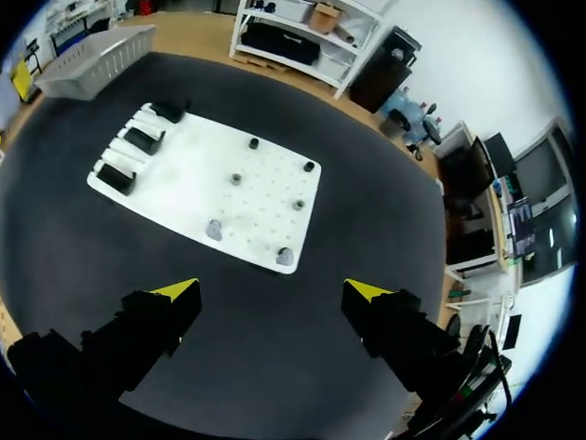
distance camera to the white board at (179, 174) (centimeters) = 19.9
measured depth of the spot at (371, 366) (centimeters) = 22.0
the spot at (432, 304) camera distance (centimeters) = 30.2
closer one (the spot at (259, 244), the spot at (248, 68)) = spot at (259, 244)
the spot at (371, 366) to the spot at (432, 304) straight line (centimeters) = 19.3
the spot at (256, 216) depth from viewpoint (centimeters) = 21.9
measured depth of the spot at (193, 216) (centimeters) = 19.3
